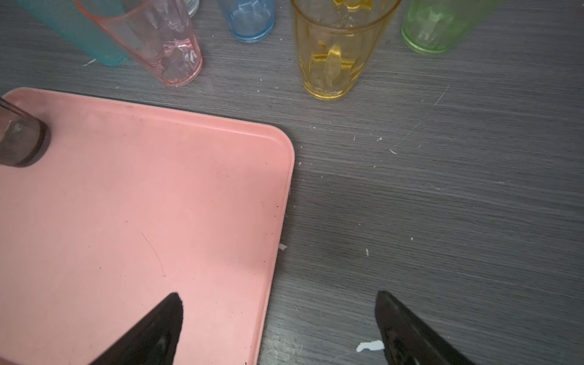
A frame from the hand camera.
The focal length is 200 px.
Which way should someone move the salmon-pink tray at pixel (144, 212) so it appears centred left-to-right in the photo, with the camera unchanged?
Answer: right
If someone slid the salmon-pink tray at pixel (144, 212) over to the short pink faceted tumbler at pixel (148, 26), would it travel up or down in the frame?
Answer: up
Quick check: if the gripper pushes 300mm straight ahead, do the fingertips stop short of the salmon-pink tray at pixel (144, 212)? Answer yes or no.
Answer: no
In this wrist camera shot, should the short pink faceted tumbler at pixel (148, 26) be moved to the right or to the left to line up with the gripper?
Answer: right
